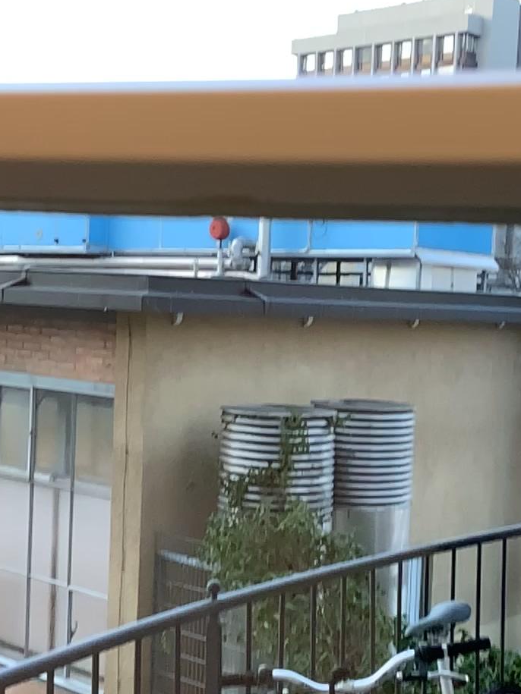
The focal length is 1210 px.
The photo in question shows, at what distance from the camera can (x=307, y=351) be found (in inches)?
62.5

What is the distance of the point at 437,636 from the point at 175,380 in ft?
2.29

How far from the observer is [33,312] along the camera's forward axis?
3.39 ft

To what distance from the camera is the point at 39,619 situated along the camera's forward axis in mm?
1048

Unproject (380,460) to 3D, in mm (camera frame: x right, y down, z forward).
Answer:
(188, 176, 1877)

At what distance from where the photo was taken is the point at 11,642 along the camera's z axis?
0.98 meters

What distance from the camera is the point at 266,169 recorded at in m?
0.30

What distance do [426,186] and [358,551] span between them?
161cm

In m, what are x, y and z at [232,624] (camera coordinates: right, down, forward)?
(-0.03, 0.34, 1.49)

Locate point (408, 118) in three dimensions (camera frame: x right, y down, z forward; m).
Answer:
(0.03, -0.05, 0.27)

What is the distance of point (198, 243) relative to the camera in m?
1.38

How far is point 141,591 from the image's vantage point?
1.27 m

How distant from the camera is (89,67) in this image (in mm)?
1102

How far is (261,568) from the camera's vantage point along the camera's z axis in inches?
61.6
